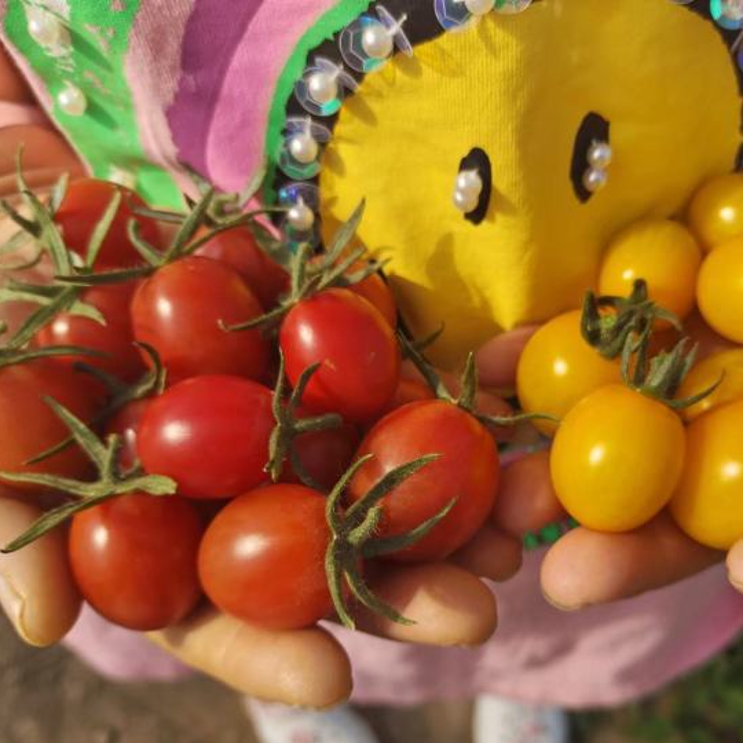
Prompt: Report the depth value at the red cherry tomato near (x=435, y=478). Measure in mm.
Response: 239 millimetres, roughly.

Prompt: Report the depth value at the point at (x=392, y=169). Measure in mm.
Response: 253 millimetres, roughly.

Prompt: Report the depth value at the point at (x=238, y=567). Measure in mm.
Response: 235 millimetres, roughly.

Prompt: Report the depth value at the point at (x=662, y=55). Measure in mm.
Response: 249 millimetres, roughly.

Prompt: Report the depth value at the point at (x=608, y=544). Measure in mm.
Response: 249 millimetres, roughly.

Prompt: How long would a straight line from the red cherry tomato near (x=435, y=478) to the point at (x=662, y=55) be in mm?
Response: 83 millimetres or so.

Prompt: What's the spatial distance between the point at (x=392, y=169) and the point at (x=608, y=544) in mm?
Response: Just about 75 millimetres.

